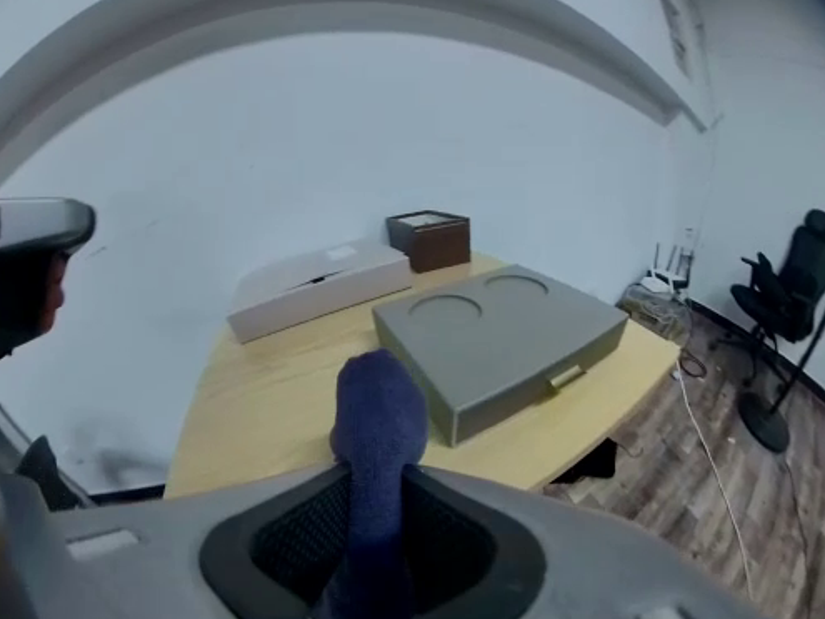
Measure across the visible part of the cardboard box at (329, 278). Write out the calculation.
True span ≈ 30.5 cm
Endpoints: (230, 312), (403, 254)
Apparent span = √((403 - 230)² + (312 - 254)²) = 182 px
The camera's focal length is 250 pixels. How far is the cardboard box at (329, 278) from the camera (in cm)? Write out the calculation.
Depth = focal length · true span / apparent span = 250 · 30.5 / 182 = 41.9 cm
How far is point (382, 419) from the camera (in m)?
0.103
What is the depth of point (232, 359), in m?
0.362
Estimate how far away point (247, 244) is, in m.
0.537
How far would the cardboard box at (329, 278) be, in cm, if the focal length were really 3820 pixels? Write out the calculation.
Depth = focal length · true span / apparent span = 3820 · 30.5 / 182 = 640.2 cm
